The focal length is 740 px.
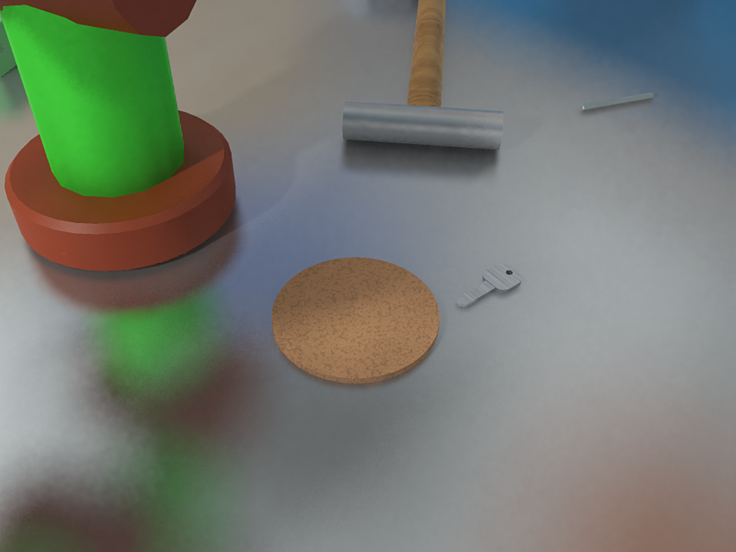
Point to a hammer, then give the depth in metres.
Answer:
[424,100], 0.524 metres

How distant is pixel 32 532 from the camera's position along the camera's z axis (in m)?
0.310

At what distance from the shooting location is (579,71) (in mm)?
614

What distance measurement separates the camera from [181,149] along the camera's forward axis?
0.441 m

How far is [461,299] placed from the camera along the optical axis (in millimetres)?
412

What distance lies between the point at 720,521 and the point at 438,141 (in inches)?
11.76

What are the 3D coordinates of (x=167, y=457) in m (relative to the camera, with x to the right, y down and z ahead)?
(-0.091, 0.082, 0.337)

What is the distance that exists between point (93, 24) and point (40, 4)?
0.078 ft

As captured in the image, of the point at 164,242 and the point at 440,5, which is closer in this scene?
the point at 164,242

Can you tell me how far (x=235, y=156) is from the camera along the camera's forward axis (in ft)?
1.686

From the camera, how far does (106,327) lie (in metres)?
0.395

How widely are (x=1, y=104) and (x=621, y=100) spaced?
471 millimetres

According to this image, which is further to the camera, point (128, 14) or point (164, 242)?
point (164, 242)

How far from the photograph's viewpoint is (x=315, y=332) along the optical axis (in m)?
0.390

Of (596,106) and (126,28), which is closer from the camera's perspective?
(126,28)

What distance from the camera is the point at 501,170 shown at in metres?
0.508

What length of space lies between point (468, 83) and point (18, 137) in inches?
13.38

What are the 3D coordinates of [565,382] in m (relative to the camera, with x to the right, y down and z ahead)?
(0.099, 0.053, 0.374)
